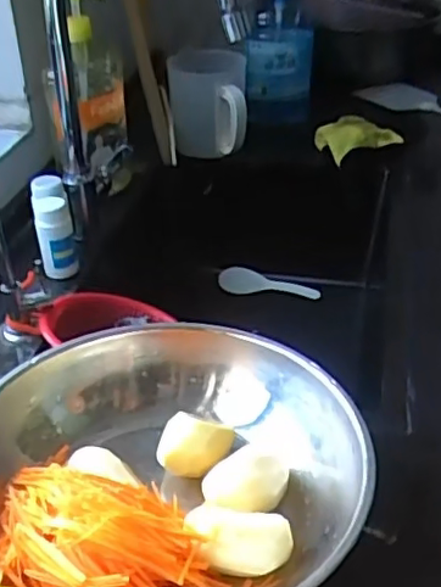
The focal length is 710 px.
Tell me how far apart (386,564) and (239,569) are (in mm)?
117

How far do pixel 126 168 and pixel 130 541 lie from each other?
75.3cm

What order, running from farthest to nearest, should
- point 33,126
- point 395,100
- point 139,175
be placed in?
point 395,100
point 139,175
point 33,126

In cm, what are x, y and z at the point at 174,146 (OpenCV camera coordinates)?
(-7.1, -22.4, 111.2)

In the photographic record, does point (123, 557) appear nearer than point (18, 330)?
Yes

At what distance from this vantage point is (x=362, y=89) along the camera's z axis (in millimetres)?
1442

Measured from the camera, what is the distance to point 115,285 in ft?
3.93

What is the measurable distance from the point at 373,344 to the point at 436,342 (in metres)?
0.11

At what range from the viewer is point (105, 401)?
637 mm

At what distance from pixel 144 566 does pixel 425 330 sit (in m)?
0.85

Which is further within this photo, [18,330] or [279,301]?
[279,301]

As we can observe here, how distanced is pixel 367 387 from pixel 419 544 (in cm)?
64.9

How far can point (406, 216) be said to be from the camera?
1.16 m

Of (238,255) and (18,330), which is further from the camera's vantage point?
(238,255)

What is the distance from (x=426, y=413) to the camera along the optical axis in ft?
2.14

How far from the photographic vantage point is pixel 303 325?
1.16 metres

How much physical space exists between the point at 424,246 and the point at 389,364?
201mm

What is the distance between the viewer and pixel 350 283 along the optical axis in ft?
4.00

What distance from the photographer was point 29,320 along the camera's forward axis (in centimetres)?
75.5

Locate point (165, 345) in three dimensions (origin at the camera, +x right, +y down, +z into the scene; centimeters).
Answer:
(-5.0, 4.7, 63.8)

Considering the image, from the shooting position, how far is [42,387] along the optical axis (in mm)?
607

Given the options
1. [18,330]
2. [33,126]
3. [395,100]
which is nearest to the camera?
[18,330]

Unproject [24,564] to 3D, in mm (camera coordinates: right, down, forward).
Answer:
(-133, 185, 465)
